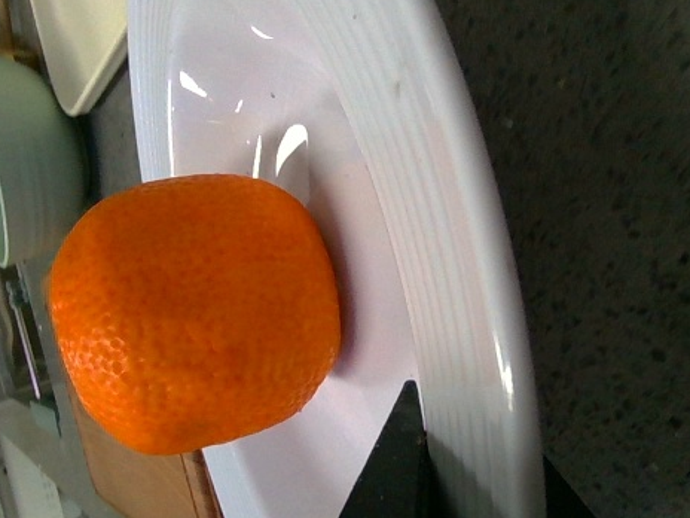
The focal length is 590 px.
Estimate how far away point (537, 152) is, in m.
0.121
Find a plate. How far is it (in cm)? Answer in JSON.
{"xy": [351, 79], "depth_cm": 7.5}
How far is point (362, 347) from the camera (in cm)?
16.0
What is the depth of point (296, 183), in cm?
16.7
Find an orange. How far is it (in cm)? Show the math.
Pixel: (195, 310)
Endpoints: (58, 347), (335, 274)
Apparent size = √((335 - 58)² + (347 - 274)²) = 286 px
True size ≈ 6.5 cm
Distance from the camera = focal length × true size / apparent size = 590 × 6.5 / 286 = 13.4 cm
